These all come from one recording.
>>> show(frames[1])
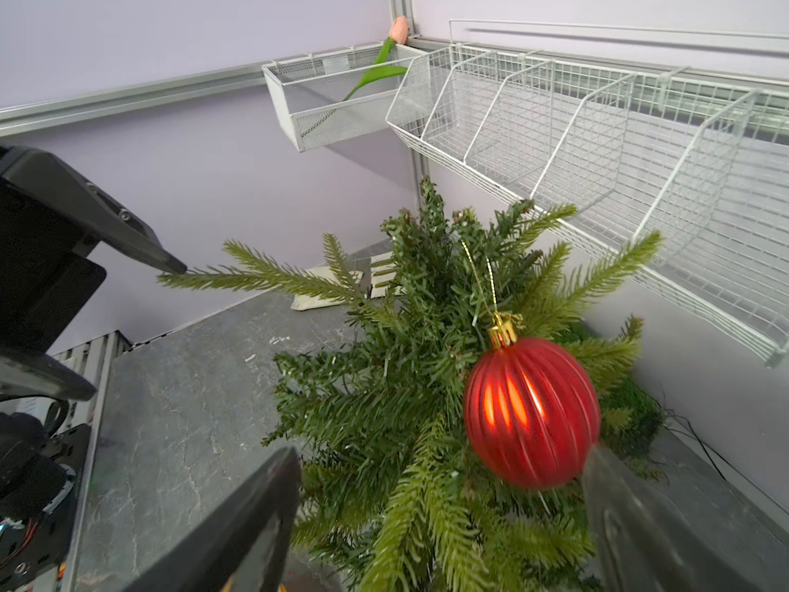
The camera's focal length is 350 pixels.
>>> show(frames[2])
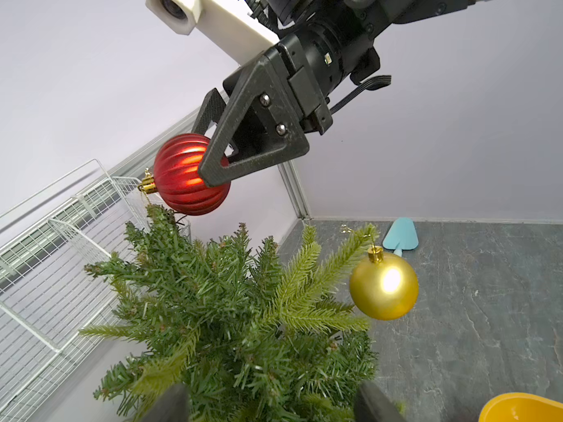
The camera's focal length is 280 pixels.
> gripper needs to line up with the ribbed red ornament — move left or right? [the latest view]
Left
